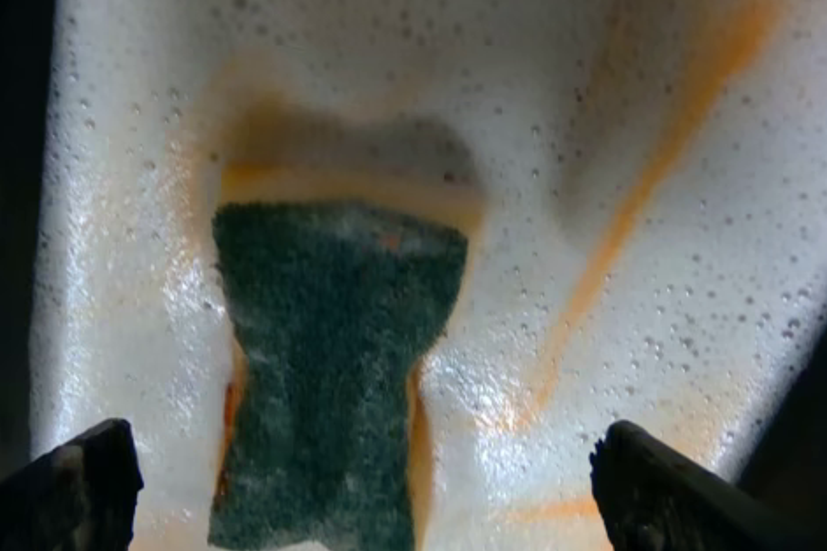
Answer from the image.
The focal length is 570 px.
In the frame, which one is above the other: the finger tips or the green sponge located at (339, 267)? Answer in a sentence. In the frame, the green sponge located at (339, 267) is above the finger tips.
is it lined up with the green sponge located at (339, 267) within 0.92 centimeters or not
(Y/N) N
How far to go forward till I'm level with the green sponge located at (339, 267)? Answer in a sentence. The along-axis distance from the fingertips to the green sponge located at (339, 267) works out to 1.2 inches.
